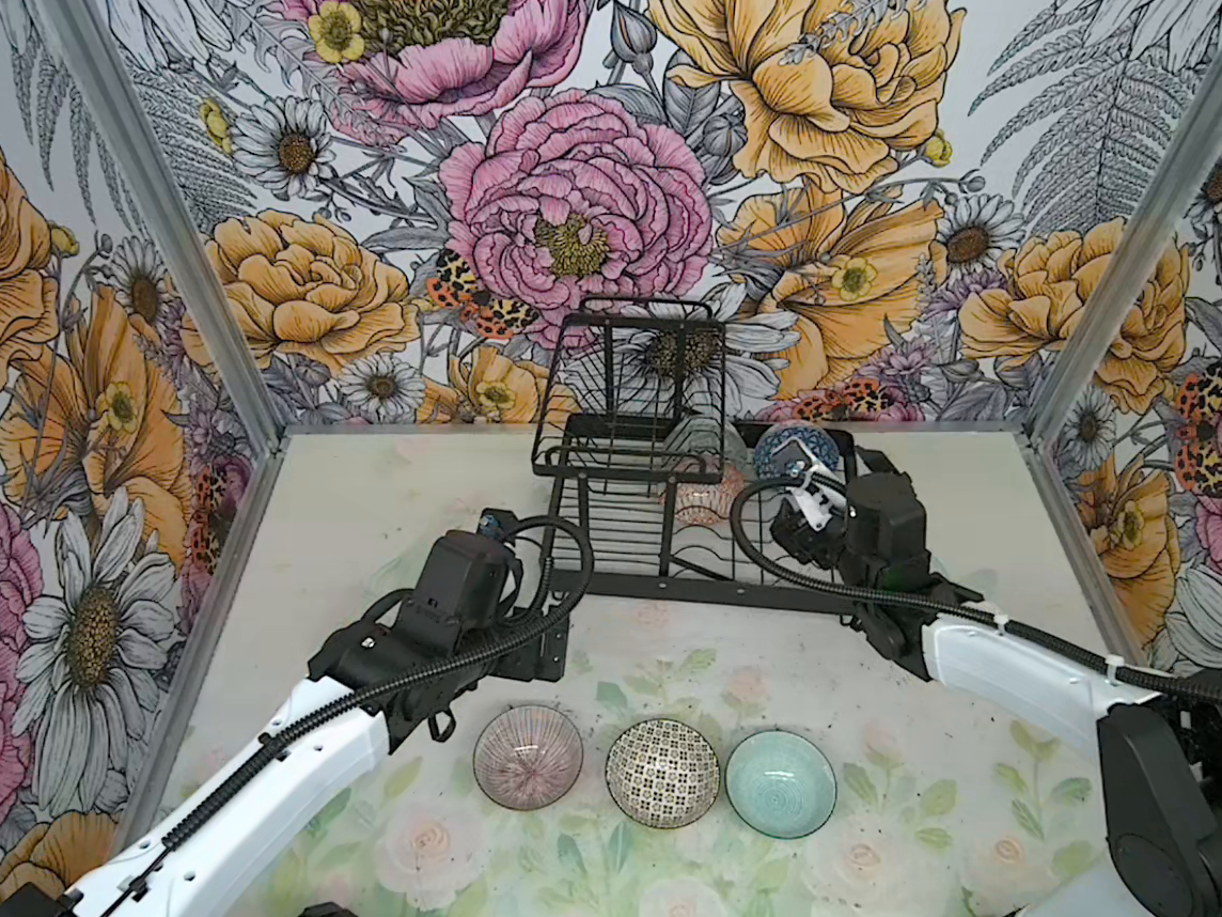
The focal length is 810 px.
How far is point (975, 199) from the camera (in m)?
1.002
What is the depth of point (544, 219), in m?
1.018
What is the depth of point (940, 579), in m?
0.720
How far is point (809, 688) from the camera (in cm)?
97.5
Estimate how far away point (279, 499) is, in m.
1.164
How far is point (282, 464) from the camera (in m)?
1.202
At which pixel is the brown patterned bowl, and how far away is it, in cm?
(660, 773), 88.6 cm
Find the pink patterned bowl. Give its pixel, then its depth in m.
(529, 756), 0.896 m
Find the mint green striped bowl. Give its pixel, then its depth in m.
(780, 782), 0.874 m
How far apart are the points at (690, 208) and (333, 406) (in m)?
0.622
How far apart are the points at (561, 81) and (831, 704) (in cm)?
77.1
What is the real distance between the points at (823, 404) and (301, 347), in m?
0.779
